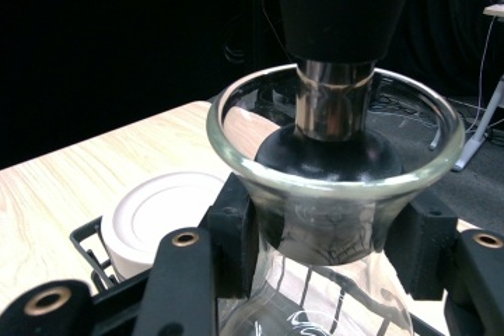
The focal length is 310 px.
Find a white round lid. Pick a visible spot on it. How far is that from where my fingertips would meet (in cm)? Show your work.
Where the fingertips would meet: pixel (316, 185), depth ≈ 11.2 cm
White round lid: pixel (163, 206), depth ≈ 17.9 cm
Forward = object depth - fingertip depth = 17.9 - 11.2 = 6.7 cm
Right of the fingertips ≈ -8.5 cm
Down from the fingertips ≈ 1.6 cm
Total distance = √(forward² + right² + down²) = √(6.7² + (-8.5)² + 1.6²) = 10.9 cm
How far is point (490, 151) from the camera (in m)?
1.755
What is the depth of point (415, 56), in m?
1.912
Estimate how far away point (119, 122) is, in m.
1.228
